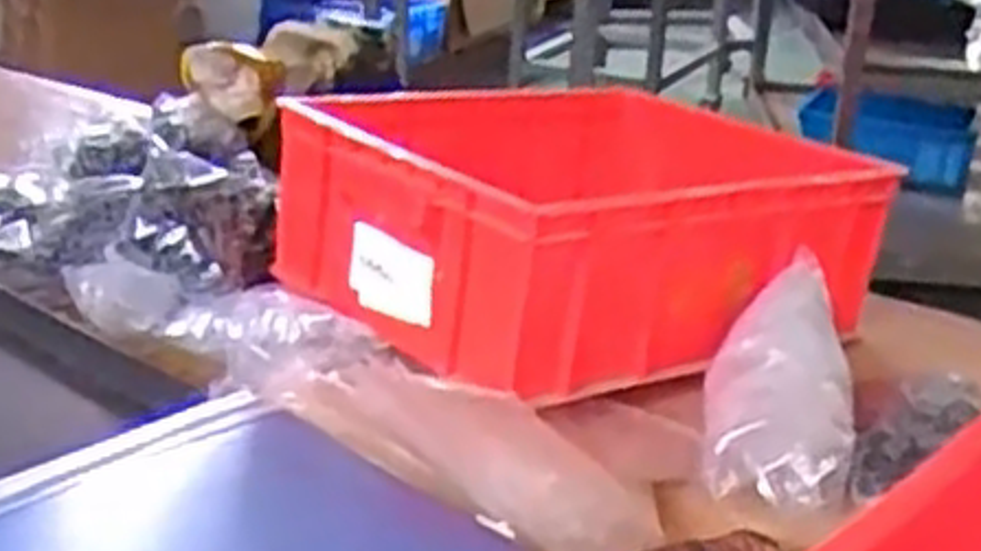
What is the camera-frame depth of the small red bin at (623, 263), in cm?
108.0
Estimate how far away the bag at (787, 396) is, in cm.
89.4
